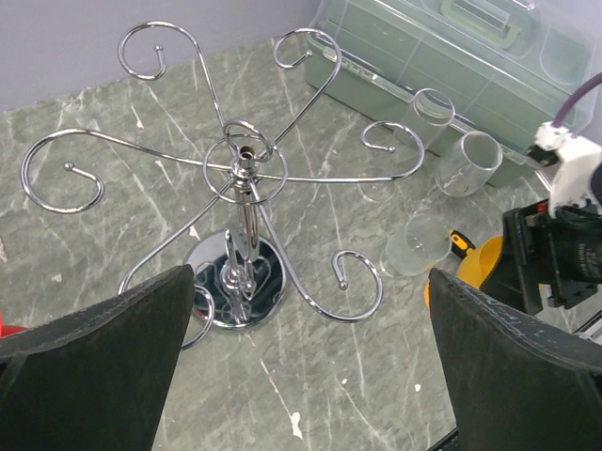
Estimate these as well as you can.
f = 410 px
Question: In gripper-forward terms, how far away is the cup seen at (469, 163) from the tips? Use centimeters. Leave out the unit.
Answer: 30

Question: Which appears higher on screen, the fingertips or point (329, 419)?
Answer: the fingertips

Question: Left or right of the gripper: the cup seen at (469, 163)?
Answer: right

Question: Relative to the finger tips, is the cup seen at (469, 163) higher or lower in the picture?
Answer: higher

